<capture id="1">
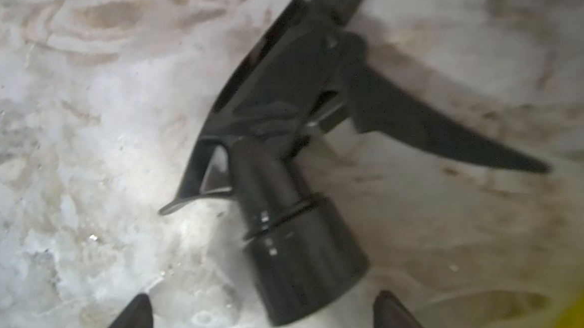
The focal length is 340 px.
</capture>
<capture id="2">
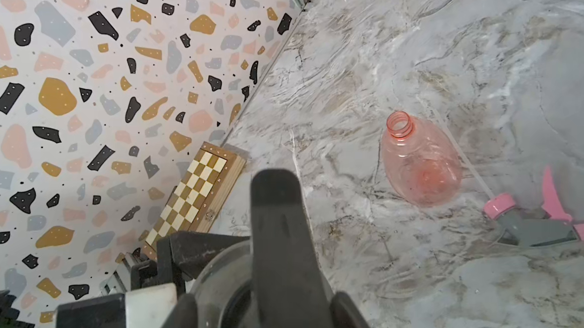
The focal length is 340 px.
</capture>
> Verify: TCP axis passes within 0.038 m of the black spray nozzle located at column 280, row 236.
Yes.
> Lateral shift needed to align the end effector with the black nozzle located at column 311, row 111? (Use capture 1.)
Right by 0.013 m.
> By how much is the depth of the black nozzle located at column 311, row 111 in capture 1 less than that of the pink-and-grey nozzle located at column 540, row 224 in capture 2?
0.251 m.
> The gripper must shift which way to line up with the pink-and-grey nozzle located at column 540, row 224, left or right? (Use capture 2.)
Right.
